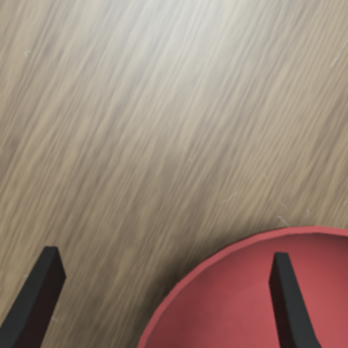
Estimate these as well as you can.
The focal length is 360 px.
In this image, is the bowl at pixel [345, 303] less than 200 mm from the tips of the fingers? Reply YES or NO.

YES.

